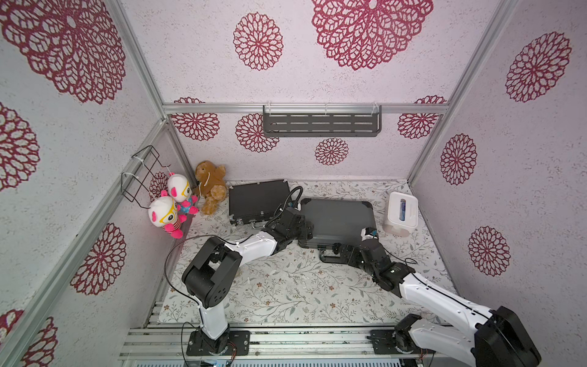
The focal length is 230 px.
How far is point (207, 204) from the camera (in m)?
1.054
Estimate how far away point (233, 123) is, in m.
1.018
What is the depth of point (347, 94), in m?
0.926
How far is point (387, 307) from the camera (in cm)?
83.3
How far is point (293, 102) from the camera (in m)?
0.948
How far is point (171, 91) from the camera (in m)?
0.904
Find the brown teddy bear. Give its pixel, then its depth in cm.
(212, 183), 111.4 cm
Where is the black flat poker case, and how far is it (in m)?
(252, 202), 1.087 m
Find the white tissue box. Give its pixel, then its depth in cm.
(401, 214), 102.2 cm
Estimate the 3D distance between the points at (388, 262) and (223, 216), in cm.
76.1
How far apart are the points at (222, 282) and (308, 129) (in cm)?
70.5
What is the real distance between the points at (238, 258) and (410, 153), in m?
1.040
